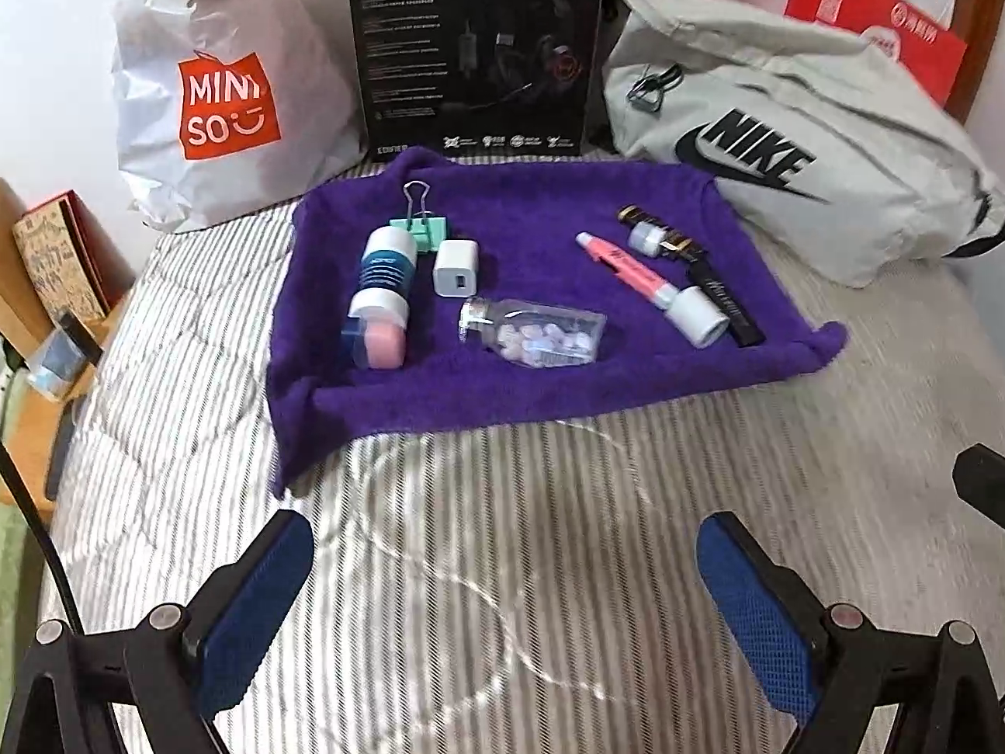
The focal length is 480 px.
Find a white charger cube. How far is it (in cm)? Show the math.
Pixel: (455, 256)
Endpoints: (455, 239), (455, 297)
Size in pixels = 297 − 239 = 58 px
Actual size ≈ 4.0 cm
Distance = focal length × actual size / size in pixels = 480 × 4.0 / 58 = 33.1 cm
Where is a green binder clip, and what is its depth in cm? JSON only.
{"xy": [428, 228], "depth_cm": 33.8}
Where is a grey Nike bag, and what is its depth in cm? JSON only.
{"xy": [821, 140], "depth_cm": 28.7}
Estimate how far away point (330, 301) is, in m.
0.310
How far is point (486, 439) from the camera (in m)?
0.267
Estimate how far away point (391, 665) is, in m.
0.194
